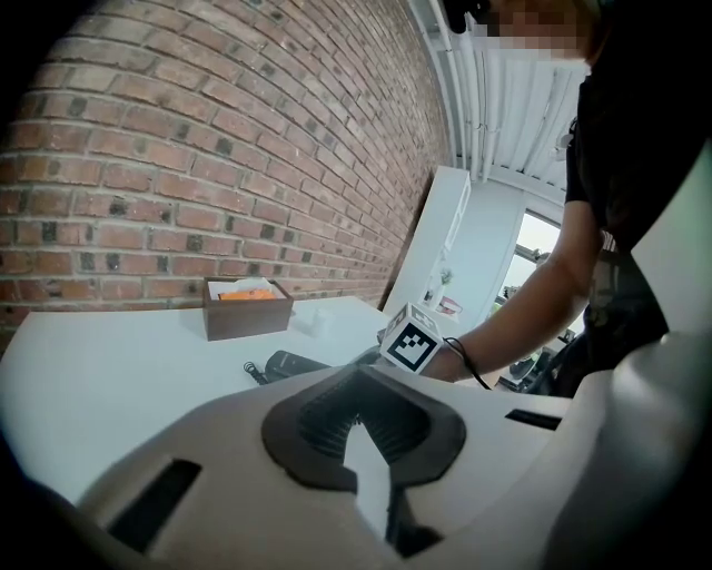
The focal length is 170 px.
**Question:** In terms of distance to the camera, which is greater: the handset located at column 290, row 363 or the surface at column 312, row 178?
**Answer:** The surface at column 312, row 178, by depth.

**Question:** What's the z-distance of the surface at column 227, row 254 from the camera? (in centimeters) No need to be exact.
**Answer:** Around 39 centimeters.

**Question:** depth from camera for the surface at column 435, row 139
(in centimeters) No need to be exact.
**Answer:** It's 111 centimeters away.

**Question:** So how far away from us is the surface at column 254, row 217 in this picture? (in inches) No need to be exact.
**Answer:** Roughly 16 inches from the viewpoint.

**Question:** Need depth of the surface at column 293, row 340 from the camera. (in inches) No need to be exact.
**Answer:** That's 16 inches.

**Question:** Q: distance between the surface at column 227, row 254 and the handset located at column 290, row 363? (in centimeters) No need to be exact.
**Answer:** Around 34 centimeters, point to point.

